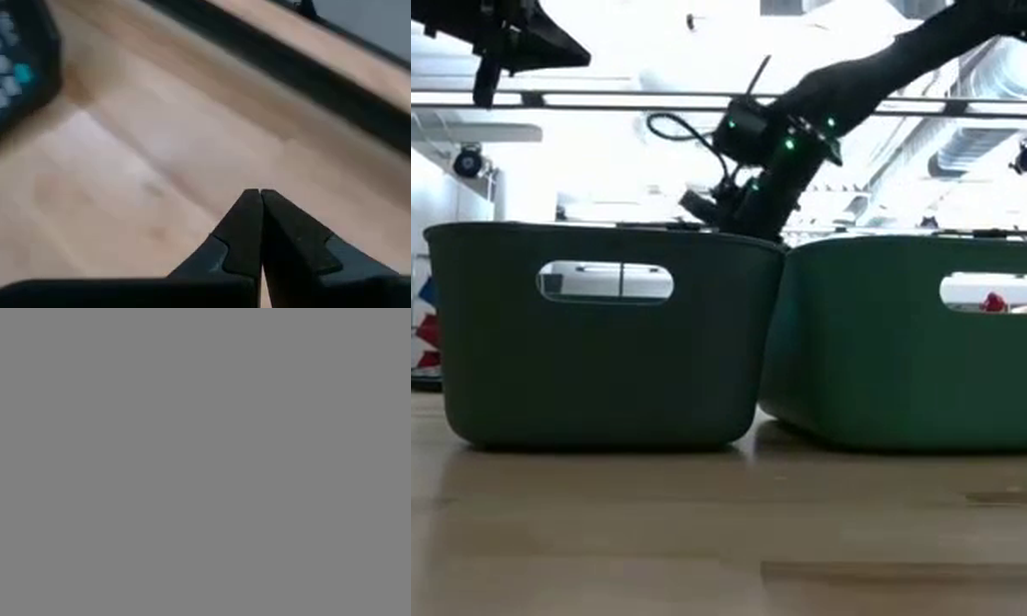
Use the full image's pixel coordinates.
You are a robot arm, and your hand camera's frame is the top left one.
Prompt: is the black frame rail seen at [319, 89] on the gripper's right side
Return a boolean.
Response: true

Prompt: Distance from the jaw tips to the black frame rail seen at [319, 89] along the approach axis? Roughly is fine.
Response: 12 cm in the pointing direction.

